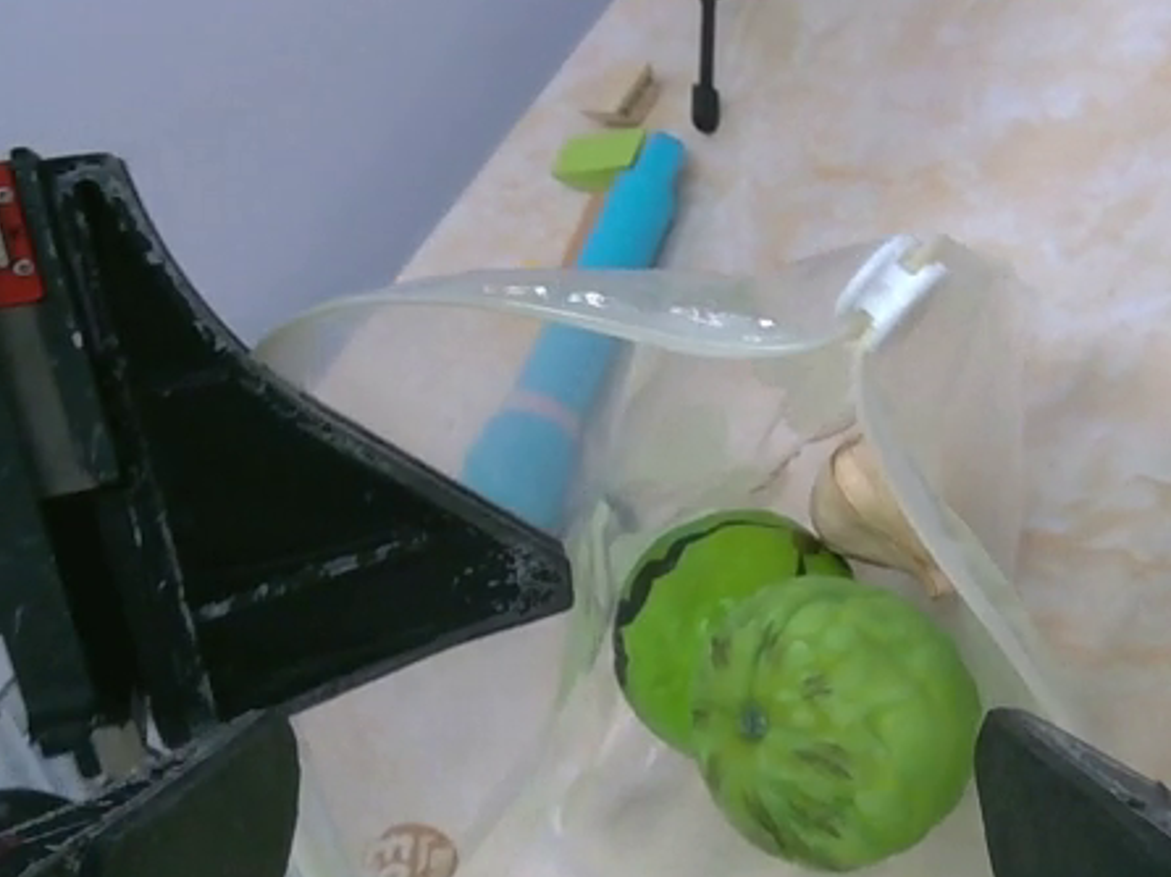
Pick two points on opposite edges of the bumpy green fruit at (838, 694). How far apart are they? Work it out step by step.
Real span: about 6.9 cm
Endpoints: (804, 865), (861, 585)
Apparent span = sqrt((861 - 804)^2 + (865 - 585)^2) = 286 px
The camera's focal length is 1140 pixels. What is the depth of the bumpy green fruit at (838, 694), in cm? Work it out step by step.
Depth = focal length * real span / apparent span = 1140 * 6.9 / 286 = 27.5 cm
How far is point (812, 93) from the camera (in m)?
0.542
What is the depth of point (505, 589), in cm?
23.5
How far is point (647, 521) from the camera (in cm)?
46.6
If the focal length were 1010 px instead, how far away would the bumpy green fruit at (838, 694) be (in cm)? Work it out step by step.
Depth = focal length * real span / apparent span = 1010 * 6.9 / 286 = 24.4 cm
